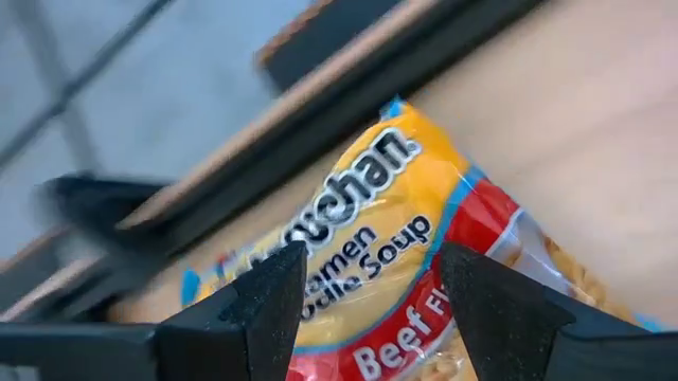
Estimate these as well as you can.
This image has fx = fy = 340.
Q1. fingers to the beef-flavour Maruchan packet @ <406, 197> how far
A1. About 0.022 meters straight-line.

